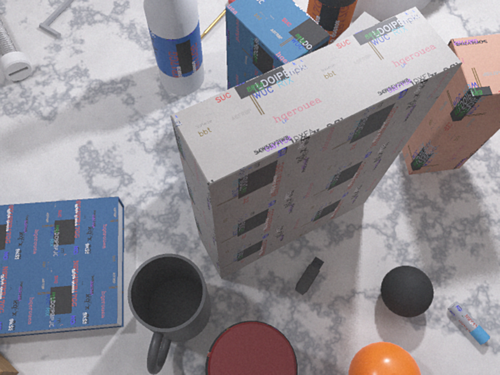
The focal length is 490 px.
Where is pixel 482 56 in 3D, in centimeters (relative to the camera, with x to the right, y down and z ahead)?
(22.6, -12.7, 47.8)

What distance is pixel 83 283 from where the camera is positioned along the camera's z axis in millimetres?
533

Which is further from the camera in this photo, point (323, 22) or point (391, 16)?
point (391, 16)

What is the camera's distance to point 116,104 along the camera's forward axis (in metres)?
0.66

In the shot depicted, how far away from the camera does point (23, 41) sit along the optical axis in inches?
27.20

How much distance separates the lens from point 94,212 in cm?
56.5

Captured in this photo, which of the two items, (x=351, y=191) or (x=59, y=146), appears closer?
(x=351, y=191)

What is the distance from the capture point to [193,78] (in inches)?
25.19

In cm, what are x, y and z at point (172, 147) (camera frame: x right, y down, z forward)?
(-10.0, -5.2, 63.5)

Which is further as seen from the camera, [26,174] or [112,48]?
[112,48]

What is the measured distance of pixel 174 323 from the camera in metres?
0.55

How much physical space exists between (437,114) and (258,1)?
0.23 meters

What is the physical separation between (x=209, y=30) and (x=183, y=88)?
0.347 feet

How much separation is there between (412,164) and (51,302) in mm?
451

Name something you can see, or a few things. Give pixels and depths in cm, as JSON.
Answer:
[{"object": "USB stick", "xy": [308, 276], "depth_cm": 56.9}, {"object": "ball", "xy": [407, 291], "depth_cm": 51.8}]

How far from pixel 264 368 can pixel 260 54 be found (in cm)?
30.9

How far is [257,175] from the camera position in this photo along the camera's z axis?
13.20 inches

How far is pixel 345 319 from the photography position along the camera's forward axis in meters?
0.56
